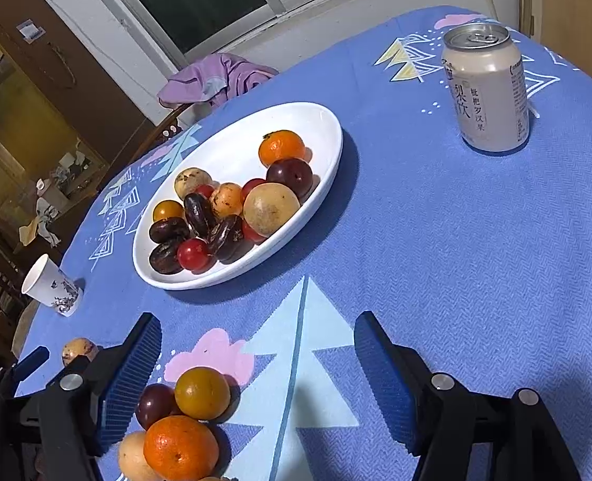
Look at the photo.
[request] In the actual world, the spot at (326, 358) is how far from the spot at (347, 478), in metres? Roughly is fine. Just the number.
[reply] 0.08
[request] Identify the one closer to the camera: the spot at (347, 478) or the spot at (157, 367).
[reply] spot at (347, 478)
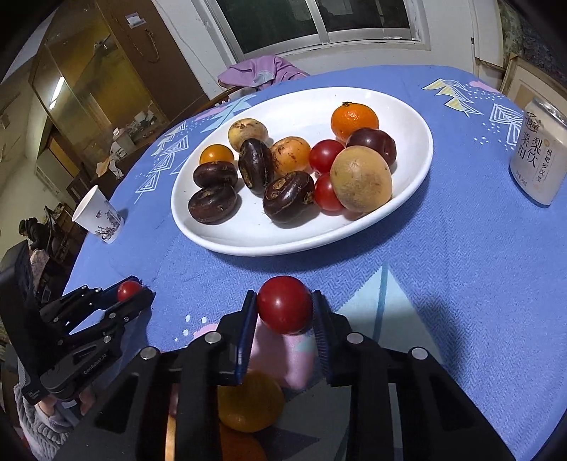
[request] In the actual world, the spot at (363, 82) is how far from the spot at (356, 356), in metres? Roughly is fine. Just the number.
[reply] 0.40
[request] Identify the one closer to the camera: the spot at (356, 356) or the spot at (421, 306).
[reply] spot at (356, 356)
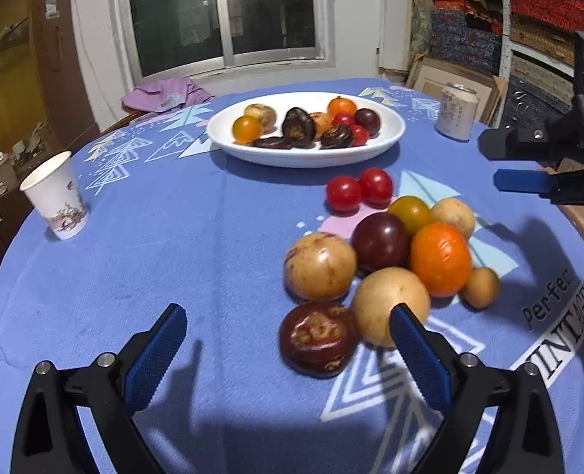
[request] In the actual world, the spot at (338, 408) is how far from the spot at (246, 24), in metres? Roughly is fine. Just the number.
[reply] 1.61
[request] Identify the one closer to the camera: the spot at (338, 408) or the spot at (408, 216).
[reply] spot at (338, 408)
